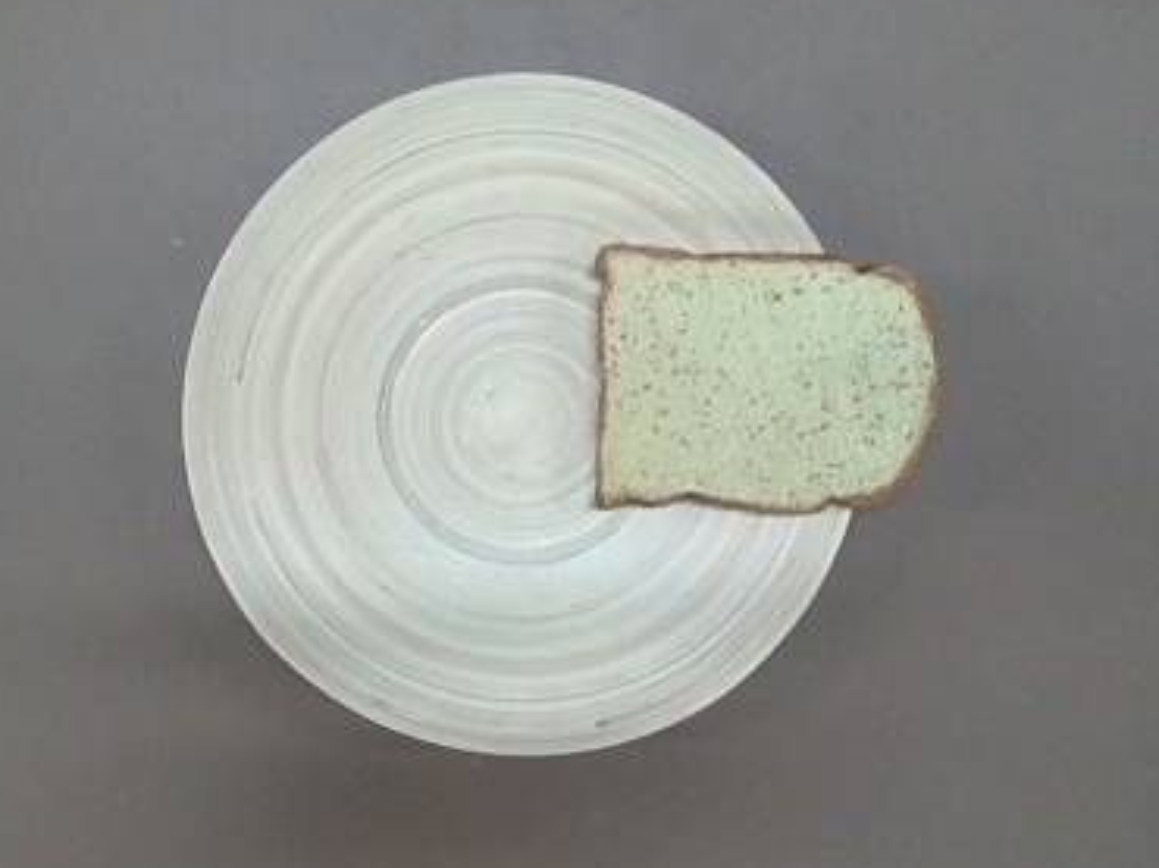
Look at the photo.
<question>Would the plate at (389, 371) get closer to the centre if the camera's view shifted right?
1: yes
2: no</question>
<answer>2</answer>
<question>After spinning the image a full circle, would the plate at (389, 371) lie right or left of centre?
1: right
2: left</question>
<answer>2</answer>
